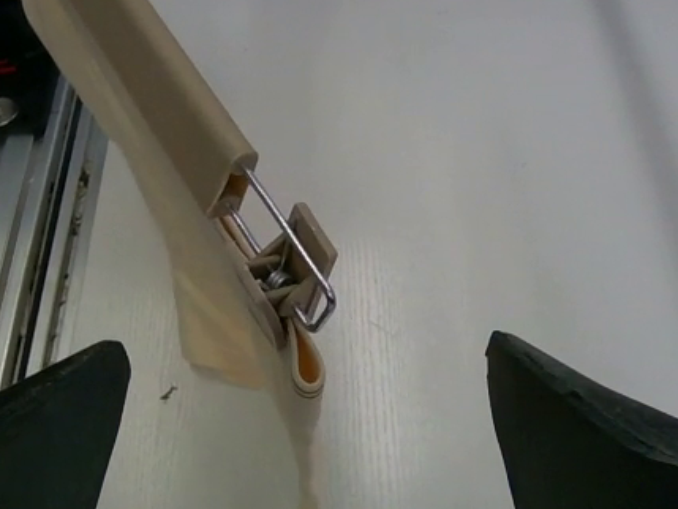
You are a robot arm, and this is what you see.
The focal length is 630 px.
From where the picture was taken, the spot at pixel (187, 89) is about 198 millimeters away.
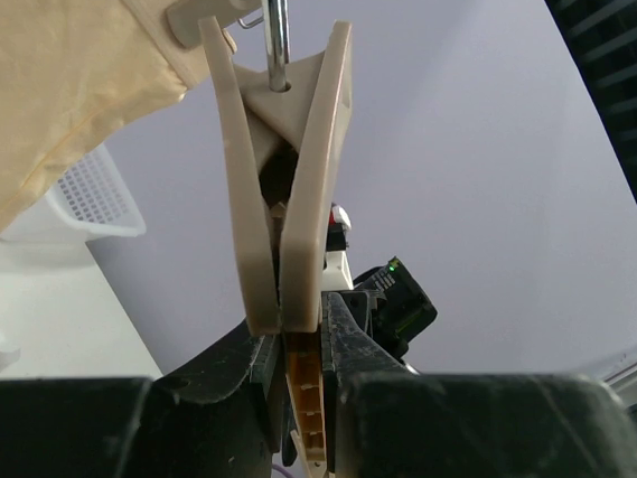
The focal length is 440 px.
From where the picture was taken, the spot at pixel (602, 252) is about 841 millimeters away.
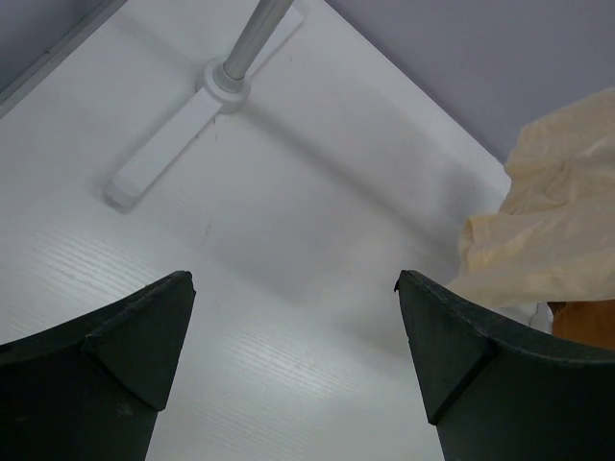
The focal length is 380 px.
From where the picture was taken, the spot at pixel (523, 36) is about 504 millimeters away.
